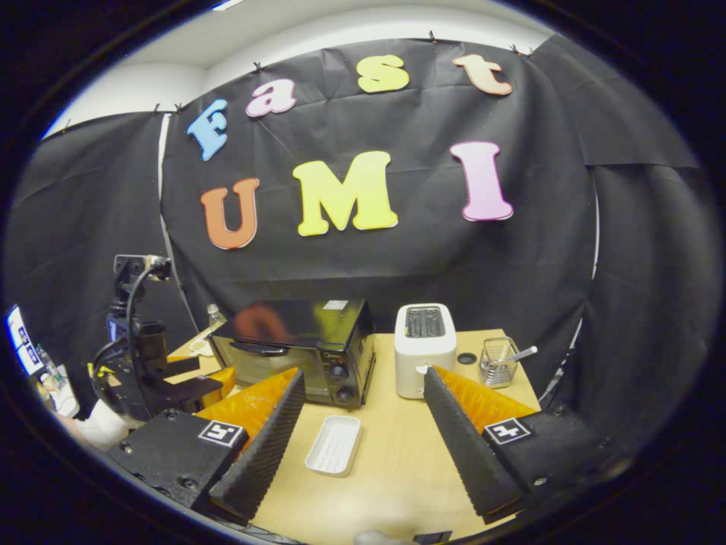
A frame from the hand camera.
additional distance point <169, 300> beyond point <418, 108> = 23.8 cm.
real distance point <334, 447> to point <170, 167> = 149.0 cm.
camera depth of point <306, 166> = 77.4 cm.
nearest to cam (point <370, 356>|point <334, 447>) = Point <334, 447>.
